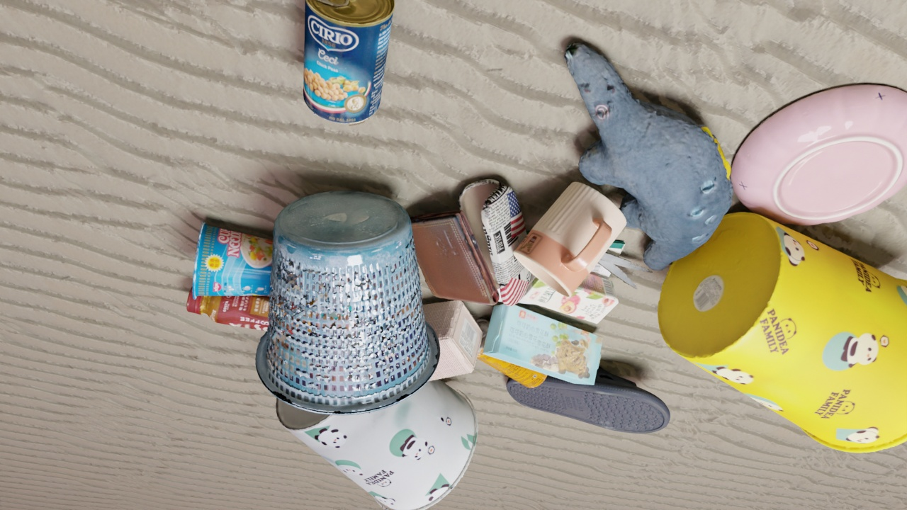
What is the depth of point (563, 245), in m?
0.677
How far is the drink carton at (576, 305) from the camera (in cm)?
85.7
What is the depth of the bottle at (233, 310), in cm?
94.0
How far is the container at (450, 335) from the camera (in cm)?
93.4
